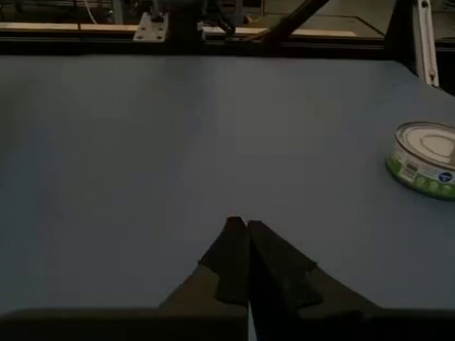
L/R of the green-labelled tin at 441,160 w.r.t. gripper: right
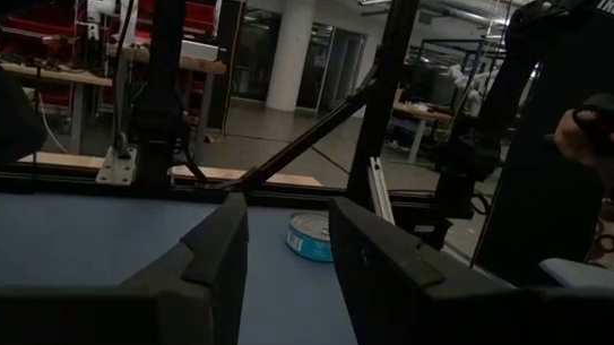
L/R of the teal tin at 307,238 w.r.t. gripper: right
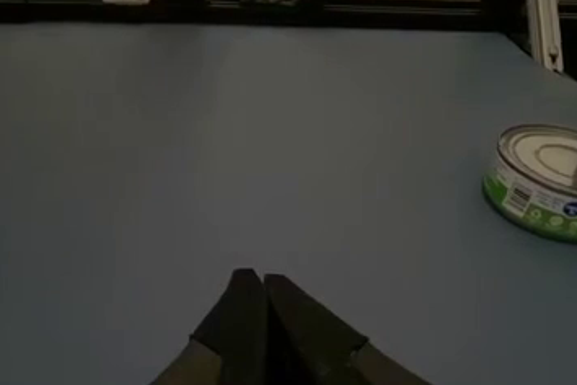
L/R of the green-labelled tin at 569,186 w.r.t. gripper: right
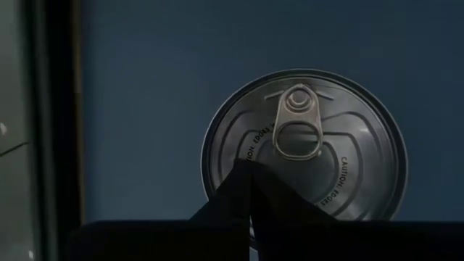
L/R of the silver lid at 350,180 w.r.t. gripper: right
